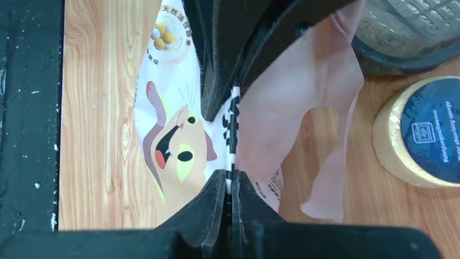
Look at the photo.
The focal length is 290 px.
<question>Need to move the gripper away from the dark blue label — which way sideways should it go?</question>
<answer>Left.</answer>
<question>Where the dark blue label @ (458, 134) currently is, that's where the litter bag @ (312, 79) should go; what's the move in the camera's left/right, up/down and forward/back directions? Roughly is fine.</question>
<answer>Right: 6 in, down: 1 in, forward: 3 in.</answer>
